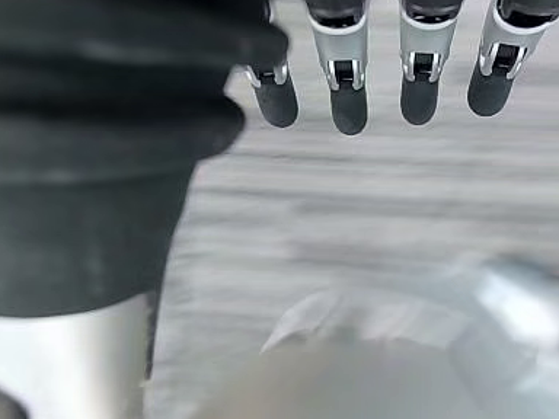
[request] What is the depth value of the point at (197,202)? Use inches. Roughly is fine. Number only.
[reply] 23
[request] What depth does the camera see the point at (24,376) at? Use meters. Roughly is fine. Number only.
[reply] 0.07
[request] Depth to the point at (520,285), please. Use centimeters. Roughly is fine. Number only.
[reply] 48
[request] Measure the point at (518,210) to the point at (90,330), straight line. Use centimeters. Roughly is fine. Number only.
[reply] 52
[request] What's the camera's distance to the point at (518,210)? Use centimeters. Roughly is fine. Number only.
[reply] 49
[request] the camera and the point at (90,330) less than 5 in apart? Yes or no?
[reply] Yes
